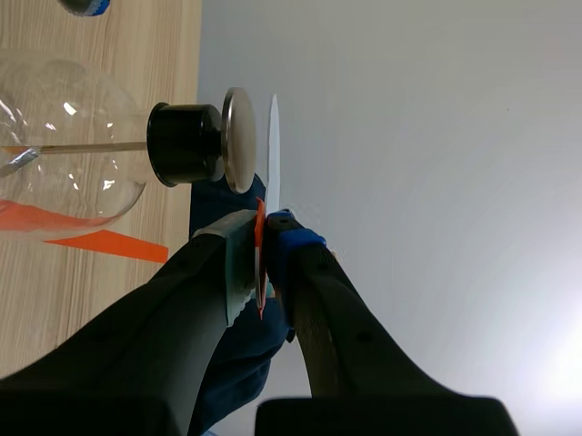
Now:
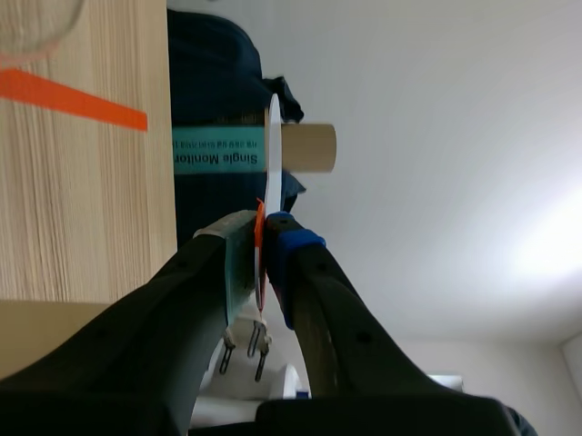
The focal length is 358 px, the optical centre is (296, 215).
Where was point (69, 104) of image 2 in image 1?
[108, 246]
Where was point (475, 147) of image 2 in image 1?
[474, 267]
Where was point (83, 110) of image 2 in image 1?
[118, 250]
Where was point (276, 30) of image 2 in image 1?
[283, 168]
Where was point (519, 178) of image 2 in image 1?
[523, 297]
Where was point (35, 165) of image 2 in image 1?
[73, 300]
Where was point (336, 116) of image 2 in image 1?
[339, 241]
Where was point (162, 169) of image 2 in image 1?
hidden
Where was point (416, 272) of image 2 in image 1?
hidden
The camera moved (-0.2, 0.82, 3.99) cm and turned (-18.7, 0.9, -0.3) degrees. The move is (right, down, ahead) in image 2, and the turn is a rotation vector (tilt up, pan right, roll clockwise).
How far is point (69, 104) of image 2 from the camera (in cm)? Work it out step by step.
Match in image 1: (108, 246)
Lens distortion: small
Corrected for the turn = (108, 246) rotated by (18.7, -0.9, 0.3) degrees = (96, 126)
Shift in x = 96 - 69 = 27 px
Pixels from centre = 96 - 296 = -200 px
Depth = (focal length · move right - pixels from centre · move ahead) / shift = (358 · (-0.2) - (-200) · 3.99) / 27 = (-71.6 - (-798)) / 27 = 726.4 / 27 = 26.9 cm
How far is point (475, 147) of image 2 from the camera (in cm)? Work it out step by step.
Match in image 1: (474, 267)
Lens distortion: small
Corrected for the turn = (474, 267) rotated by (18.7, -0.9, 0.3) degrees = (468, 150)
Shift in x = 468 - 475 = -7 px, too small to triangulate
Depth by eye ≈ 105.6 cm
